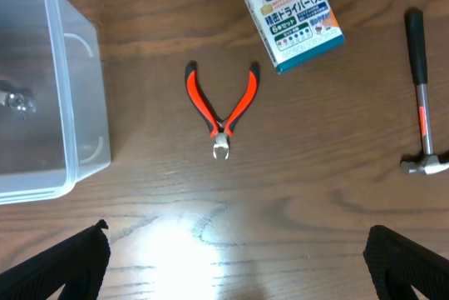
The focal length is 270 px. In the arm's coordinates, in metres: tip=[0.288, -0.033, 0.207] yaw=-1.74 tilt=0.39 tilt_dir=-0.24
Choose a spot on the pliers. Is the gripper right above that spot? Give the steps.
Pliers: pixel (221, 127)
Spot straight below the gripper: (230, 172)
Error right in the image ≈ -0.010 m
Error up in the image ≈ 0.051 m
Image right, in the arm's axes = (cos(yaw), sin(yaw)) = (cos(-1.74), sin(-1.74)) = (-0.168, -0.986)
Image up, in the arm's axes = (-sin(yaw), cos(yaw)) = (0.986, -0.168)
Move = error right * image right + error up * image up = -0.010 * (-0.168, -0.986) + 0.051 * (0.986, -0.168) = (0.052, 0.001) m
Goal = tip + move = (0.288, -0.033) + (0.052, 0.001) = (0.340, -0.032) m
Length of the move = sqrt(0.052^2 + 0.001^2) = 0.052 m
Lined up (within 0.02 m)? 0.052 >= 0.02, so no
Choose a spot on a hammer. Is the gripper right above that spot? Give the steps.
Hammer: pixel (433, 163)
Spot straight below the gripper: (230, 172)
Error right in the image ≈ 0.228 m
Error up in the image ≈ 0.013 m
Image right, in the arm's axes = (cos(yaw), sin(yaw)) = (cos(-1.74), sin(-1.74)) = (-0.168, -0.986)
Image up, in the arm's axes = (-sin(yaw), cos(yaw)) = (0.986, -0.168)
Move = error right * image right + error up * image up = 0.228 * (-0.168, -0.986) + 0.013 * (0.986, -0.168) = (-0.025, -0.227) m
Goal = tip + move = (0.288, -0.033) + (-0.025, -0.227) = (0.263, -0.260) m
Length of the move = sqrt((-0.025)^2 + (-0.227)^2) = 0.228 m
Lined up (within 0.02 m)? 0.228 >= 0.02, so no
